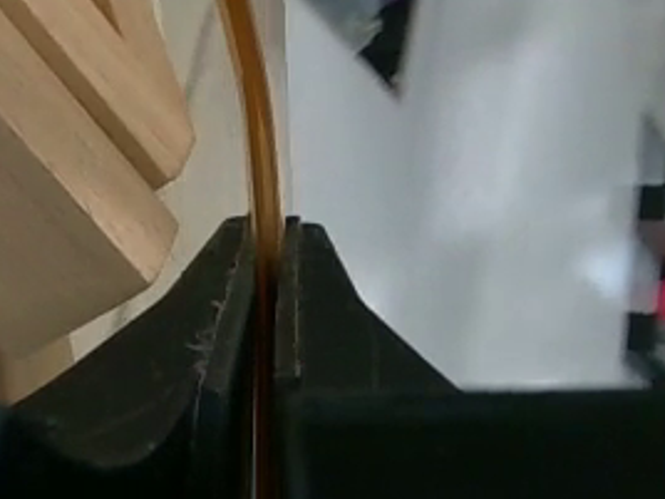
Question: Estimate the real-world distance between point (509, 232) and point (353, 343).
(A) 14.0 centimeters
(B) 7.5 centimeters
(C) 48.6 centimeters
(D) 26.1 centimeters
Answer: (C)

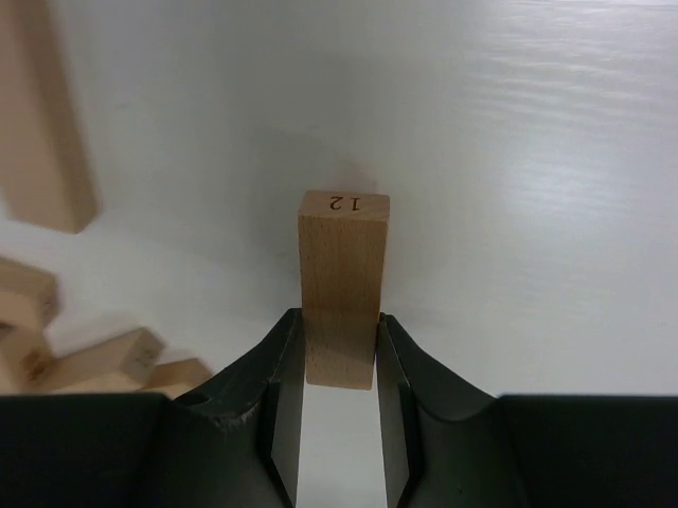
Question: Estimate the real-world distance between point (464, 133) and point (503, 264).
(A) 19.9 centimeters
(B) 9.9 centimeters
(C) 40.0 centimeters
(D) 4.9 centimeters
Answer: (D)

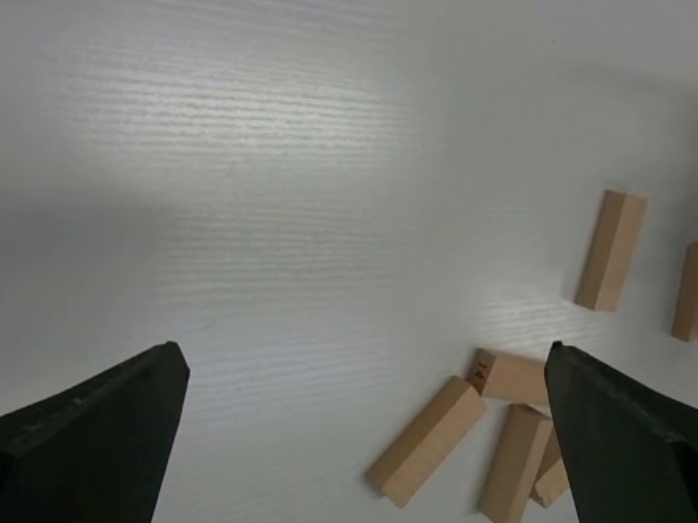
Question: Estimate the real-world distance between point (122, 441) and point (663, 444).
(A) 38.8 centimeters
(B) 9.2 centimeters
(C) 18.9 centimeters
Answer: (B)

